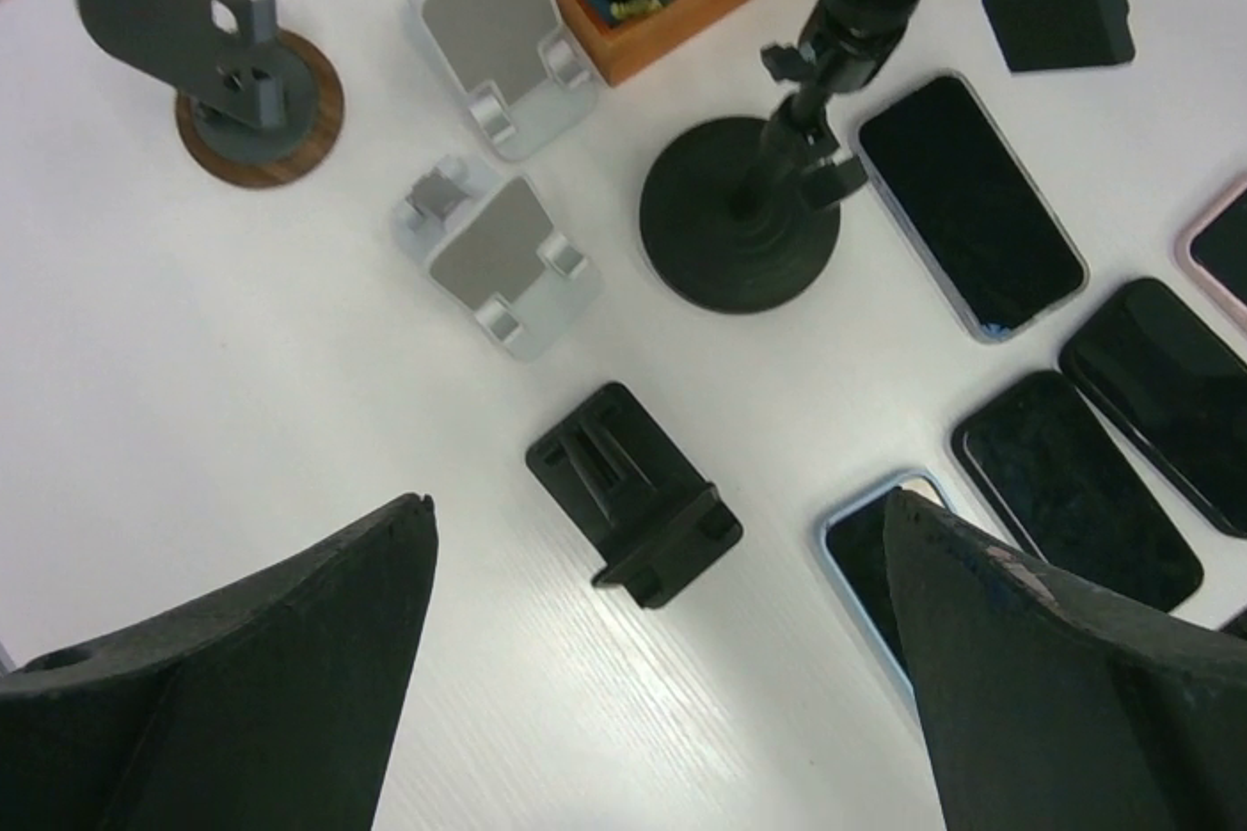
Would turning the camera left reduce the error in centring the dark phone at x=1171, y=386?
No
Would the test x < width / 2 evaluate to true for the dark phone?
No
